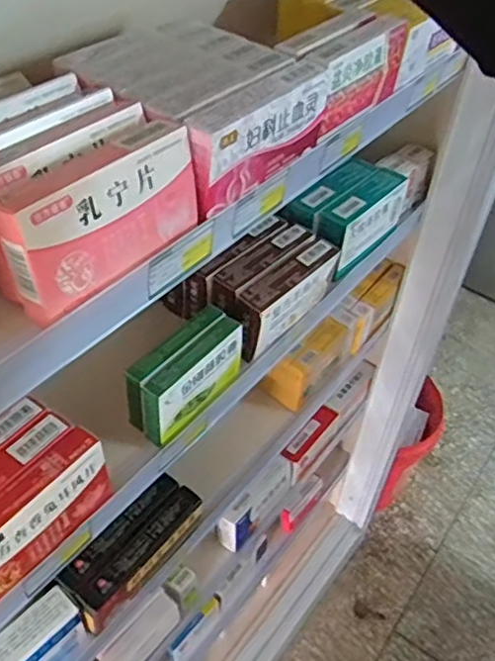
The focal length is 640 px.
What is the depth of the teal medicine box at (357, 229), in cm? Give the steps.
Edge pixels: (404, 175), (336, 277)
Actual span ≈ 15.3 cm
Apparent span = √((404 − 336)² + (277 − 175)²) = 123 px
Depth = focal length × actual span ÷ apparent span = 640 × 15.3 ÷ 123 = 79.6 cm
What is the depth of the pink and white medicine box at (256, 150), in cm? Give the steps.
Edge pixels: (193, 163), (327, 92)
Actual span ≈ 11.4 cm
Apparent span = √((327 − 193)² + (163 − 92)²) = 152 px
Depth = focal length × actual span ÷ apparent span = 640 × 11.4 ÷ 152 = 48.0 cm
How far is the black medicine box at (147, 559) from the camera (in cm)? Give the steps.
Edge pixels: (197, 494), (83, 617)
Actual span ≈ 18.2 cm
Apparent span = √((197 − 83)² + (617 − 494)²) = 168 px
Depth = focal length × actual span ÷ apparent span = 640 × 18.2 ÷ 168 = 69.3 cm
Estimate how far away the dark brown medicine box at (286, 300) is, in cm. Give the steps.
Edge pixels: (243, 334), (339, 250)
Actual span ≈ 13.8 cm
Apparent span = √((339 − 243)² + (334 − 250)²) = 128 px
Depth = focal length × actual span ÷ apparent span = 640 × 13.8 ÷ 128 = 69.0 cm
